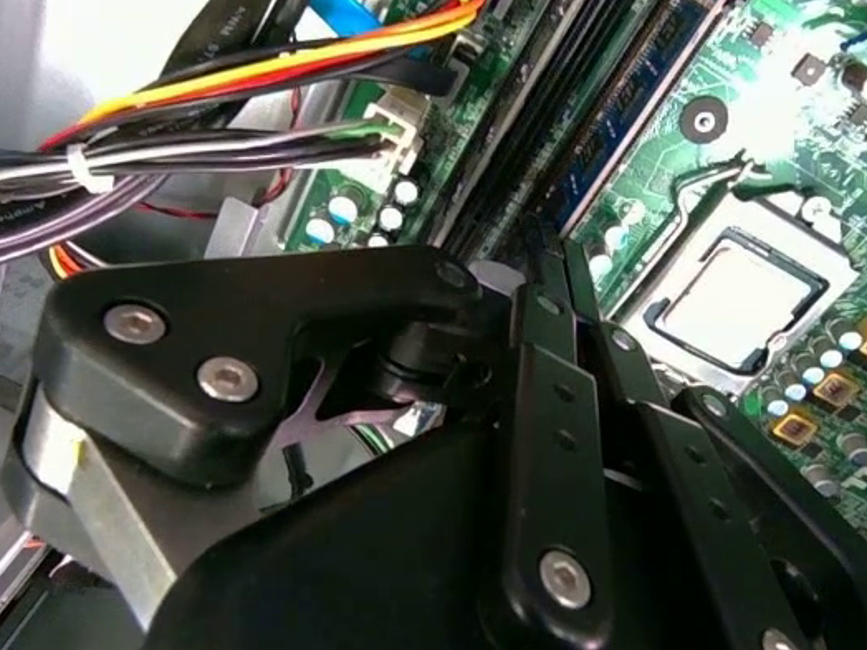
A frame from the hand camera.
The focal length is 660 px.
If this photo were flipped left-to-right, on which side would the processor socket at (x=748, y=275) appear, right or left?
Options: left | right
left
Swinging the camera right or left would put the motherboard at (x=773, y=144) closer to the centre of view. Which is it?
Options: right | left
right
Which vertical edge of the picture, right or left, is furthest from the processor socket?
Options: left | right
left
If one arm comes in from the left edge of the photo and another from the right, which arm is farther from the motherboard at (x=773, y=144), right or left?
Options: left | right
left
